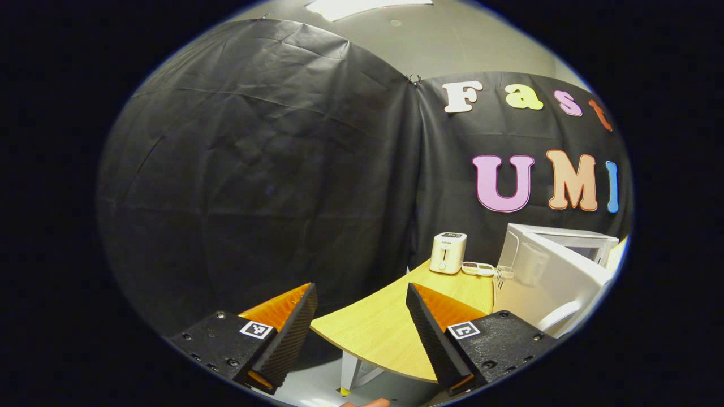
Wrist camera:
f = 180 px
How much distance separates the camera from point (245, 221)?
Around 36.5 cm.
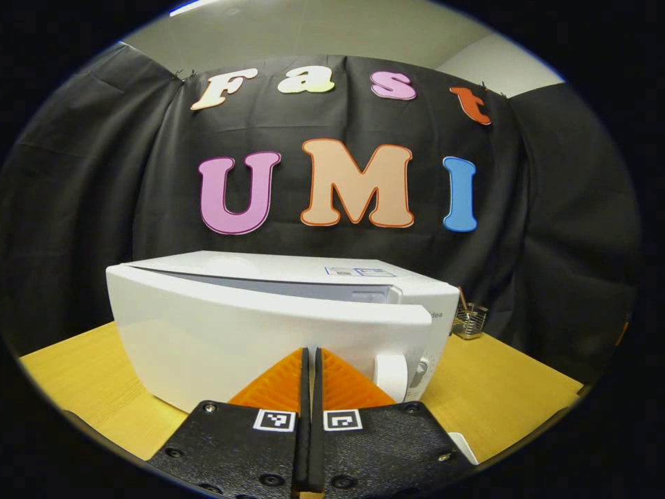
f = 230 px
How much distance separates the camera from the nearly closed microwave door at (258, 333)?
Around 13.3 cm.
